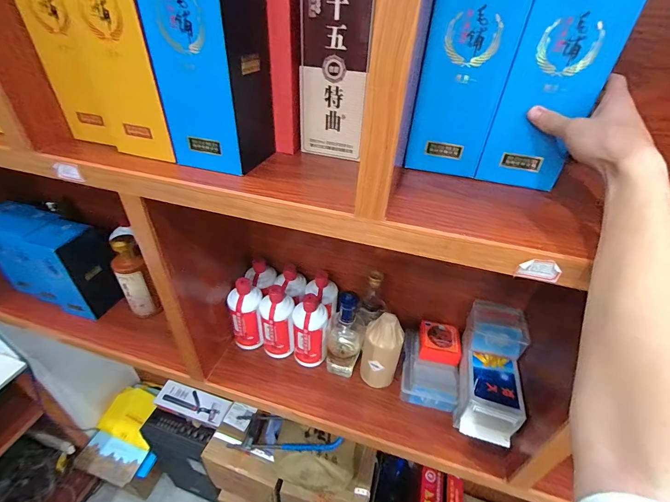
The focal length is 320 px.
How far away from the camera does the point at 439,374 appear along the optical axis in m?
0.701

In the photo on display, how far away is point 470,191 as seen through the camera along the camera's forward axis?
427 millimetres

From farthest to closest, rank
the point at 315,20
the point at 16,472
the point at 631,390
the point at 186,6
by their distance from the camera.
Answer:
the point at 16,472 > the point at 315,20 > the point at 186,6 > the point at 631,390

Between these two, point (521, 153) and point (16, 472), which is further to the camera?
point (16, 472)

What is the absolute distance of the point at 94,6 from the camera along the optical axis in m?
0.351

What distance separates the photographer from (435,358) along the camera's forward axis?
2.313 feet

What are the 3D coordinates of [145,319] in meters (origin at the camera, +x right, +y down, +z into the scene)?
(-0.518, 0.188, 0.874)

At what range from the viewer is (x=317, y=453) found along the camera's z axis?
33.02 inches

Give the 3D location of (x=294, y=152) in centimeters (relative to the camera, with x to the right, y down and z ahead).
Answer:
(-6.3, -15.3, 49.9)

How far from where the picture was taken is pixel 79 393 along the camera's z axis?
1346 mm

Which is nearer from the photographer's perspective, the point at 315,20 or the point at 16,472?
the point at 315,20

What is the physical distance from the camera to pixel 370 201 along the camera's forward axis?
331 millimetres

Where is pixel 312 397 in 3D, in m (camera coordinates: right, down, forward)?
(-0.052, 0.339, 0.741)

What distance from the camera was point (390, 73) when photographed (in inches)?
10.28

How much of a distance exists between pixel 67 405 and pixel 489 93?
181.3 centimetres

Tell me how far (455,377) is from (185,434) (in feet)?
3.461

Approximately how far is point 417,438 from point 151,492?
1519 mm

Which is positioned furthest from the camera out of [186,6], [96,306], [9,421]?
[9,421]

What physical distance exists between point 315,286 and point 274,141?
36.6 centimetres

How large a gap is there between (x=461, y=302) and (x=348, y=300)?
279 millimetres

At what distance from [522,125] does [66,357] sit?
1.562m

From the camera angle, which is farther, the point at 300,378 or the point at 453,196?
the point at 300,378

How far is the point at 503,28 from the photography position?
35.0cm
